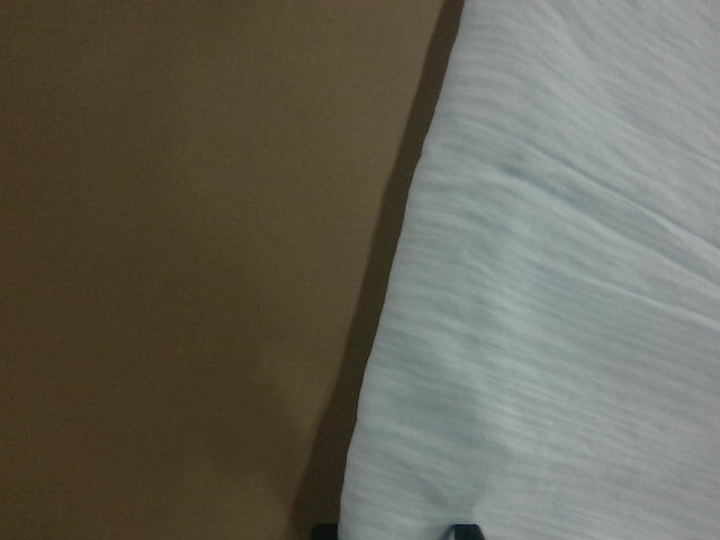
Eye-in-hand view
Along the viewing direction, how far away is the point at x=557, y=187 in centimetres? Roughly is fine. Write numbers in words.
seventeen centimetres
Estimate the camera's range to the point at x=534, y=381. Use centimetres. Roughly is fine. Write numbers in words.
sixteen centimetres
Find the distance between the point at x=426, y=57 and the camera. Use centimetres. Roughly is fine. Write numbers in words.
seventeen centimetres
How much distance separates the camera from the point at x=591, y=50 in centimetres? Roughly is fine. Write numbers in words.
seventeen centimetres
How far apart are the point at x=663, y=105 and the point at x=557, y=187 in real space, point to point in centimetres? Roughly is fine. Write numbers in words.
five centimetres
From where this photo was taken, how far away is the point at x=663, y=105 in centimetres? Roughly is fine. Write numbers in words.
eighteen centimetres
